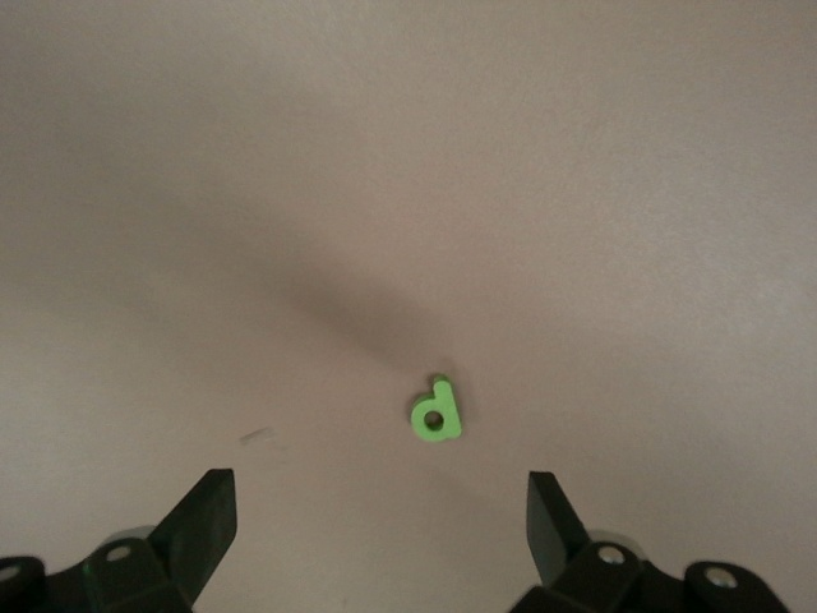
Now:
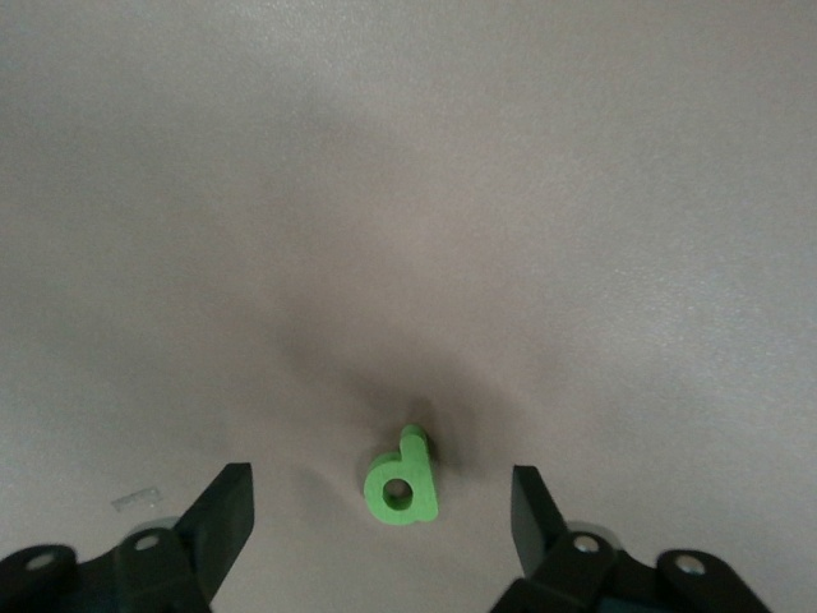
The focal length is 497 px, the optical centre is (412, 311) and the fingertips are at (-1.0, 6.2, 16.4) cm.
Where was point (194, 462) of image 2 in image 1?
[292, 406]
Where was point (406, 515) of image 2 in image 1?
[440, 434]
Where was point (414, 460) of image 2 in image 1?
[443, 397]
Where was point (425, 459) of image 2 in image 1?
[451, 396]
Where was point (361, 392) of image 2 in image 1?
[398, 351]
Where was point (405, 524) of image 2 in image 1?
[439, 440]
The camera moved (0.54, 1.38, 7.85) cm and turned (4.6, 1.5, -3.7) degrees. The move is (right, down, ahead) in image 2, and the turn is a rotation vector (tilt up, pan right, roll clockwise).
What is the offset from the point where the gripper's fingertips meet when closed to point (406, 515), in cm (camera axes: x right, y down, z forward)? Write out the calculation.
Match in image 1: (440, 434)
Lens distortion: small
Without the rotation = (440, 434) rotated by (-4.6, -1.5, 3.7) degrees = (418, 478)
Disparity in y = 478 − 515 = -37 px
Pixels from centre = 478 − 311 = 167 px
Depth = (focal length × move down − pixels from centre × move ahead) ÷ disparity = (497 × 1.38 − 167 × 7.85) ÷ (-37) = (685.86 − 1310.95) ÷ (-37) = -625.09 ÷ (-37) = 16.9 cm
Right of the camera = (x − centre x) × depth ÷ focal length = (406 − 412) × 16.9 ÷ 497 = -0.2 cm
Down from the camera = (y − centre y) × depth ÷ focal length = (515 − 311) × 16.9 ÷ 497 = 6.9 cm
From the fingertips = (right, down, depth) − fingertips = (-0.2, 6.9, 16.9) − (-1.0, 6.2, 16.4) = (0.8, 0.7, 0.5) cm
If I closed now, would that point be between the fingertips? yes
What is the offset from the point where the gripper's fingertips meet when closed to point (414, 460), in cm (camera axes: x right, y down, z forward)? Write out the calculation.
Match in image 1: (443, 397)
Lens distortion: small
Without the rotation = (443, 397) rotated by (-4.6, -1.5, 3.7) degrees = (423, 440)
Disparity in y = 440 − 460 = -20 px
Pixels from centre = 440 − 311 = 129 px
Depth = (focal length × move down − pixels from centre × move ahead) ÷ disparity = (497 × 1.38 − 129 × 7.85) ÷ (-20) = (685.86 − 1012.65) ÷ (-20) = -326.79 ÷ (-20) = 16.3 cm
Right of the camera = (x − centre x) × depth ÷ focal length = (414 − 412) × 16.3 ÷ 497 = 0.1 cm
Down from the camera = (y − centre y) × depth ÷ focal length = (460 − 311) × 16.3 ÷ 497 = 4.9 cm
From the fingertips = (right, down, depth) − fingertips = (0.1, 4.9, 16.3) − (-1.0, 6.2, 16.4) = (1.1, -1.3, -0.1) cm
If I closed now, would that point be between the fingertips? maybe
